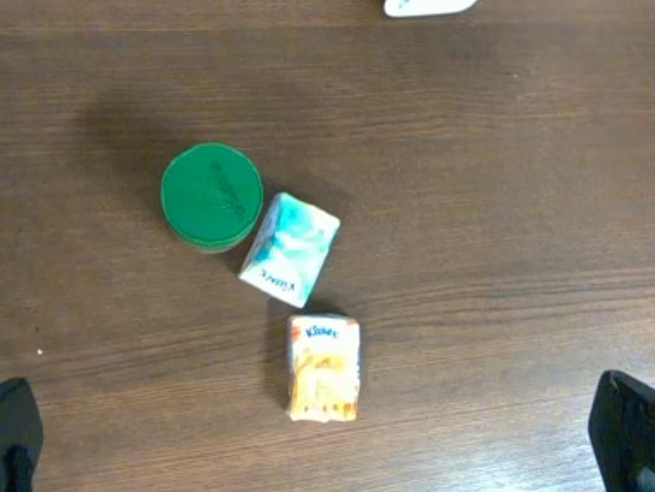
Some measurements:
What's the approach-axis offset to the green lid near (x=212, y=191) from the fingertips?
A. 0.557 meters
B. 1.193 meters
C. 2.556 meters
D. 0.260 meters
D
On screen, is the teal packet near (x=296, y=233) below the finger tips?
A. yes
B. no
B
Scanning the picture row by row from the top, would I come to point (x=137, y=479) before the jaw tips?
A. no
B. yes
A
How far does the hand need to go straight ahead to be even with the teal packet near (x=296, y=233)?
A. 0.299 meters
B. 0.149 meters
A
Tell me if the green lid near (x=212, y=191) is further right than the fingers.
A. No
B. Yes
A
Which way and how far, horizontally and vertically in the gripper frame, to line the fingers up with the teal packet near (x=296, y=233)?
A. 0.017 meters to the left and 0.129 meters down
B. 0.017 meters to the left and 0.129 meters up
A
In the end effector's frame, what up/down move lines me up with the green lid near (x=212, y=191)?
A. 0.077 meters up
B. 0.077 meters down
B
